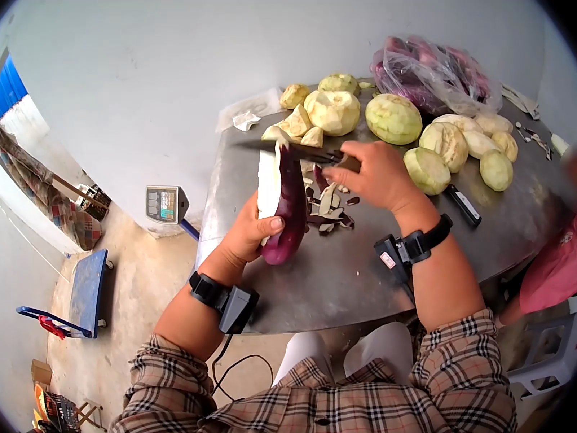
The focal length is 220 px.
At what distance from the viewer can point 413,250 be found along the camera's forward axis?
236mm

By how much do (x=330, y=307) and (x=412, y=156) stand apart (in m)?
0.297

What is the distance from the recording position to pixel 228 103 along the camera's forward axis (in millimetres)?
812

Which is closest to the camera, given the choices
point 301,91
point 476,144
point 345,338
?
point 476,144

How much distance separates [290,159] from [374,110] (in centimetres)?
32.4

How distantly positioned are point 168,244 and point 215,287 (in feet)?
4.787

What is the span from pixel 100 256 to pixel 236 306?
6.472 ft

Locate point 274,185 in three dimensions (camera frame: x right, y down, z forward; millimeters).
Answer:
(-16, -36, 252)

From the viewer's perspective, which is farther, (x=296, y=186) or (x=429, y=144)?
(x=429, y=144)

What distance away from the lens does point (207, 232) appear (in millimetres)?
417

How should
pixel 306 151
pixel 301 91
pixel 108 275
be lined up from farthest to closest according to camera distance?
pixel 108 275 → pixel 301 91 → pixel 306 151

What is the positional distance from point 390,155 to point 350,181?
6.7 centimetres

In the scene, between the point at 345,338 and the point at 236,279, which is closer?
the point at 236,279

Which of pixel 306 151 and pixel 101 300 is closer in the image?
pixel 306 151

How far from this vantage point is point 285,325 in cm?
29.5

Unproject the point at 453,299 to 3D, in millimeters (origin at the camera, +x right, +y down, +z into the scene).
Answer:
(199, 98, 195)

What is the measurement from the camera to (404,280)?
27.5 cm

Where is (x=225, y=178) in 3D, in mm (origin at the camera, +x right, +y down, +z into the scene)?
(-149, -91, 509)

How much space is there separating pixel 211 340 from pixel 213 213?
0.855ft

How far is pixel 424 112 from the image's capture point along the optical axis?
47.3 cm

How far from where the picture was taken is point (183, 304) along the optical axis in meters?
0.259

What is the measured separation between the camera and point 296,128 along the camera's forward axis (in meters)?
0.500

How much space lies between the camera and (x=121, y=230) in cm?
174.8
